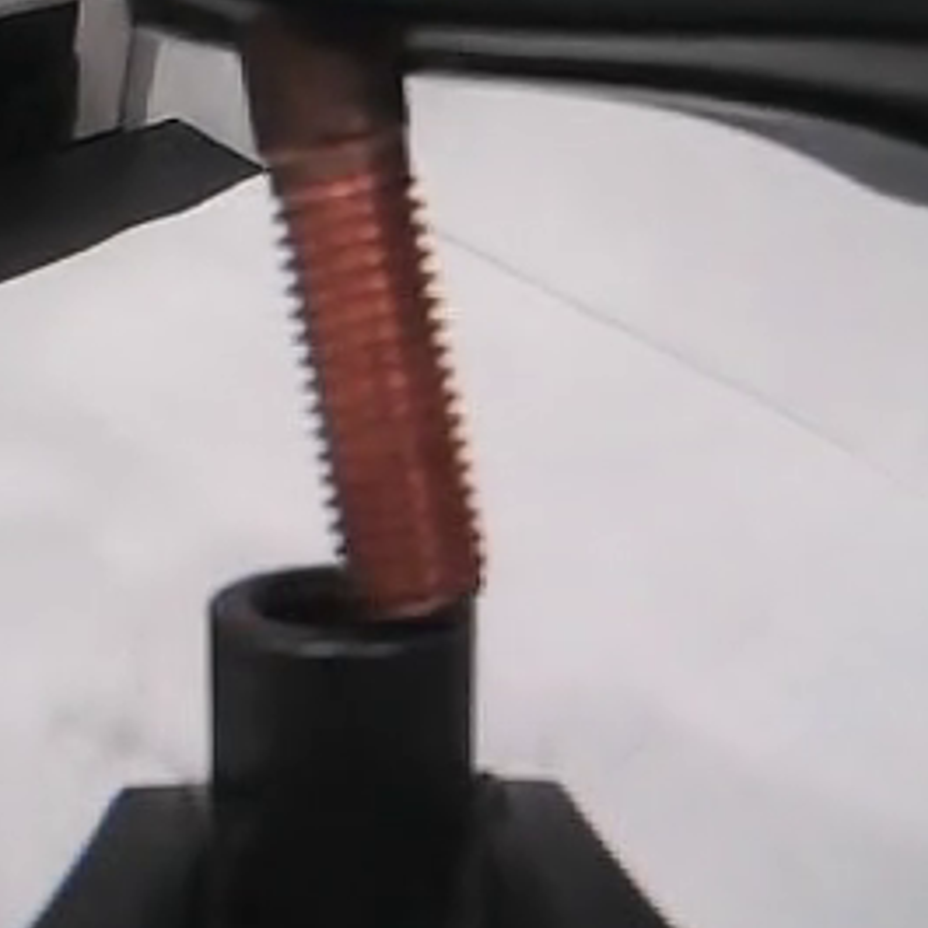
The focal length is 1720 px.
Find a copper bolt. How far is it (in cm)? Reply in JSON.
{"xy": [323, 85], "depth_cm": 9.8}
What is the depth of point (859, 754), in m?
0.551
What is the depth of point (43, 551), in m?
0.539
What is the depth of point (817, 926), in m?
0.488
